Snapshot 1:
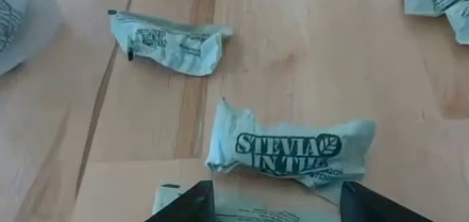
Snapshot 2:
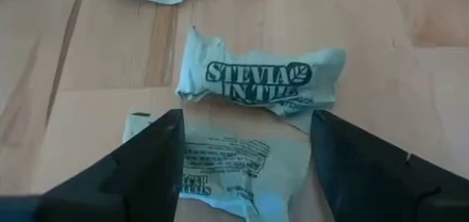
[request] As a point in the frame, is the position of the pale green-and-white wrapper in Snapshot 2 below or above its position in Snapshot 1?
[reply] above
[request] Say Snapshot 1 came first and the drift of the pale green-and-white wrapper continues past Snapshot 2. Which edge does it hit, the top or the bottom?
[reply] the top
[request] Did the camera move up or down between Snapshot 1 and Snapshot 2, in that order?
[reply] down
